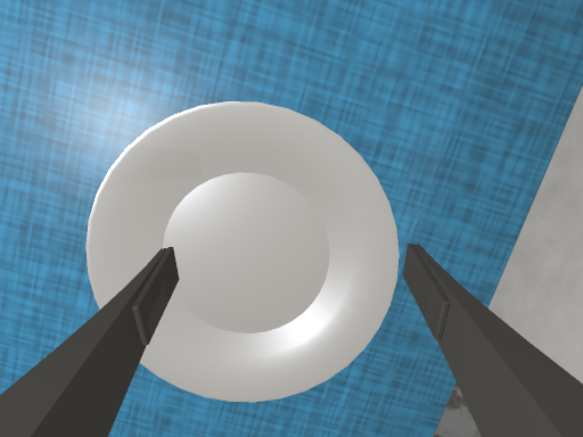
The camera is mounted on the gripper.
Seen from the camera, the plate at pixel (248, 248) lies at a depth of 10.7 in.
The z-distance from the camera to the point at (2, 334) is 11.3 in.
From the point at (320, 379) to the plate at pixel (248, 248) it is 4.6 in.
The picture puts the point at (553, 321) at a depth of 22.8 in.
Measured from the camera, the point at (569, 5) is 9.7 in away.
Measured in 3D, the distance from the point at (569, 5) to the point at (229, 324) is 13.6 in.
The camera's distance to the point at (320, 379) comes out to 10.7 in.
